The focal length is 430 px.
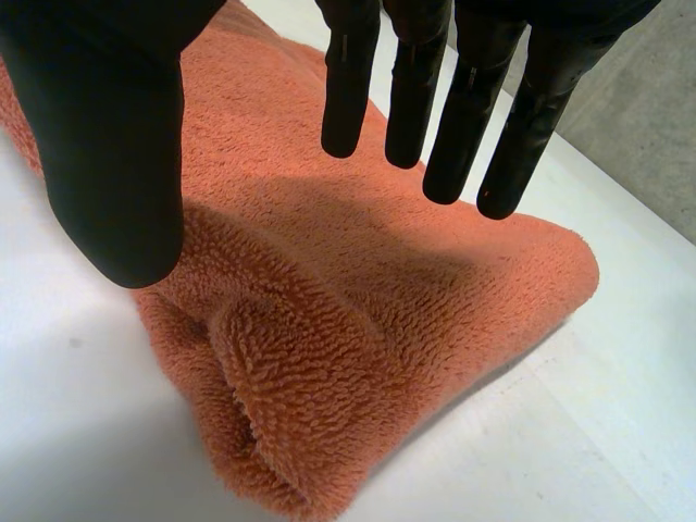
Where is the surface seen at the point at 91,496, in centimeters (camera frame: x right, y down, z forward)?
(-6.1, 5.8, 10.2)

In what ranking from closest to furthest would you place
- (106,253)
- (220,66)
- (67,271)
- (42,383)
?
(106,253) → (42,383) → (67,271) → (220,66)

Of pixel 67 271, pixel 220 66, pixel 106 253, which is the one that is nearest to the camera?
pixel 106 253

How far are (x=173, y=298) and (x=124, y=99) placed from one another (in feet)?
0.264

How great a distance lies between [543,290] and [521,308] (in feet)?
0.074

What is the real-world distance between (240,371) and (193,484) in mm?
33

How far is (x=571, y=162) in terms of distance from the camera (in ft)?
1.910

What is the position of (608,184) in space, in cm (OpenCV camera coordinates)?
(37.3, -10.4, 60.0)

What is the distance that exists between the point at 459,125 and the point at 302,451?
0.106 metres

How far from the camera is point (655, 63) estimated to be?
0.593 metres

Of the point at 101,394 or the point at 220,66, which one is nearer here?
the point at 101,394

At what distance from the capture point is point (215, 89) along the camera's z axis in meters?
0.242

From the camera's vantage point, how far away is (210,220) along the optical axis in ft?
0.443

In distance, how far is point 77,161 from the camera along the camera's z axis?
0.064 metres

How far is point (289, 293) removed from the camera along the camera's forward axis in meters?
0.128

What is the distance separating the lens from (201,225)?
132 mm

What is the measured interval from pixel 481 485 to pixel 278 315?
0.323 feet

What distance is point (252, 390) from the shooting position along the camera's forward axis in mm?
111

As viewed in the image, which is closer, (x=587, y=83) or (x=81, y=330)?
(x=81, y=330)

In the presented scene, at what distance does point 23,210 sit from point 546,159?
0.529 m

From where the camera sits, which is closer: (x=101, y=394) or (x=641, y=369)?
(x=101, y=394)

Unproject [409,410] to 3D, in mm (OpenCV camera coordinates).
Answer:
(20, 46, 129)

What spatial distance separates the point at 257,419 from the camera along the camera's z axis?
0.109 metres
